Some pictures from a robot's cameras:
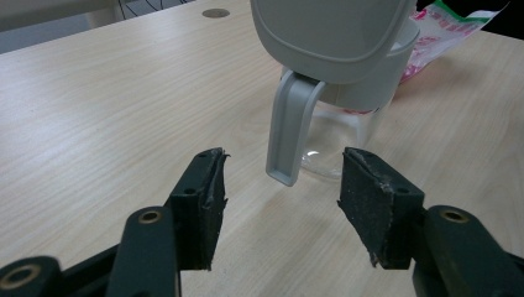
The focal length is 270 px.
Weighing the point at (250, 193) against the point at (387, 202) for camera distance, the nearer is the point at (387, 202).
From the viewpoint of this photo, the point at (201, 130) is 0.246 m away.
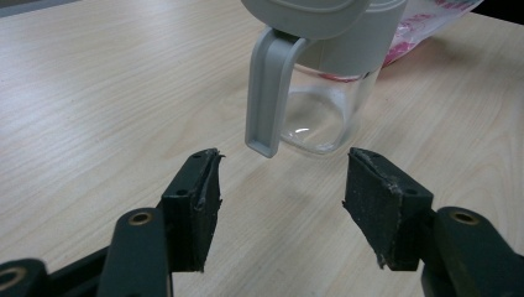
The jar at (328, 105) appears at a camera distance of 0.243 m.
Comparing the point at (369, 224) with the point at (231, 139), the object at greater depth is the point at (231, 139).
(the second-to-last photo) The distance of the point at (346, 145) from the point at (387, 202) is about 0.170 m.
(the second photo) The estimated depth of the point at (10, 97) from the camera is 0.226 m.
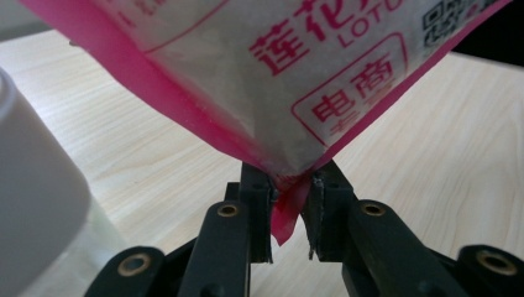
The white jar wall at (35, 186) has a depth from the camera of 0.058 m.
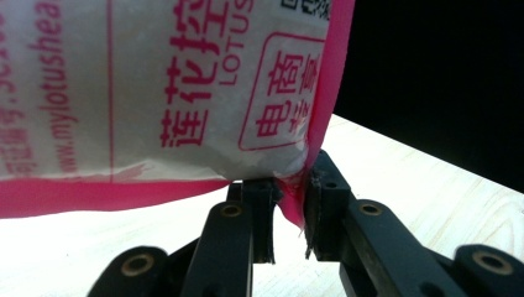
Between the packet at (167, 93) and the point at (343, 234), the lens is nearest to the packet at (167, 93).
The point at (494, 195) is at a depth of 0.332 m.
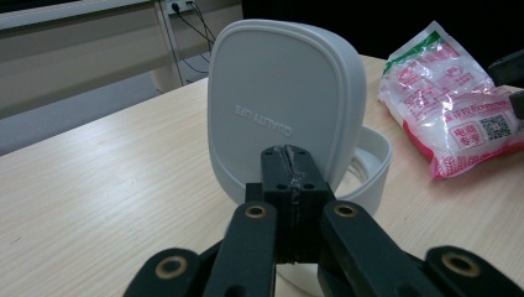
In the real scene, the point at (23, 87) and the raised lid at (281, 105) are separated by 1.563 m, point to point.
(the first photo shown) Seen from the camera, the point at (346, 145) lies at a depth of 0.238 m.
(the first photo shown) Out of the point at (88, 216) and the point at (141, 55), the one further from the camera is the point at (141, 55).
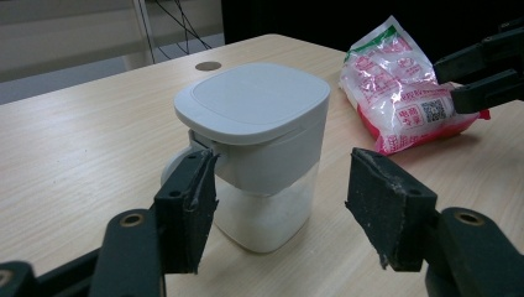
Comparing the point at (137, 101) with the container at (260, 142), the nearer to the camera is the container at (260, 142).
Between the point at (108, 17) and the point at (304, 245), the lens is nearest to the point at (304, 245).
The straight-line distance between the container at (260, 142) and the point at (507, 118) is 0.399 m.
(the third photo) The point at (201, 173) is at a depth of 0.176 m.
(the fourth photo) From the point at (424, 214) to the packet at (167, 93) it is 0.288 m.
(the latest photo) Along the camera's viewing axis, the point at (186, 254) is 0.074 m out.
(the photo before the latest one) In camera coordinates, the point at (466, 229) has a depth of 0.223 m.
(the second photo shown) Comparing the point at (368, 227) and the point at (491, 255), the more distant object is the point at (368, 227).
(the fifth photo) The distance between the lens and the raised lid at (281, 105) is 0.118 m.
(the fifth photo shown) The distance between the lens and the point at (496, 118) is 0.256 m.
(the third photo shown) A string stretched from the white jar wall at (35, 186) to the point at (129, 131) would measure 0.162 m.
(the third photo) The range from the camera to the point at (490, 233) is 0.143 m.
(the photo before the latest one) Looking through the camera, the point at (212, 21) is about 1.717 m away.
